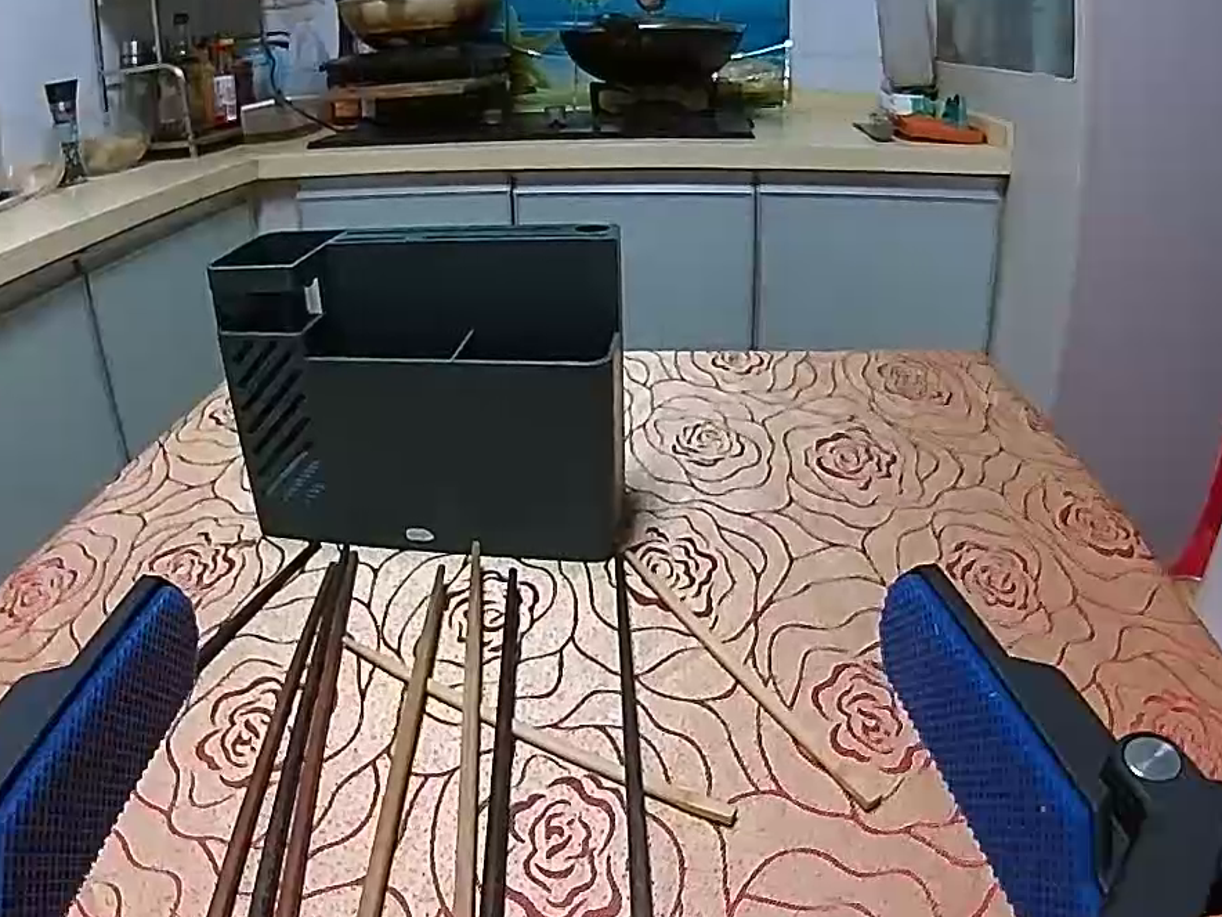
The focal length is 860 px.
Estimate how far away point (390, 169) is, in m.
1.301
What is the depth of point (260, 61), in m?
1.692
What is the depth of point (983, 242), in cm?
115.0
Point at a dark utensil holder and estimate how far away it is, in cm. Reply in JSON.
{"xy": [426, 385], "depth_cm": 41.8}
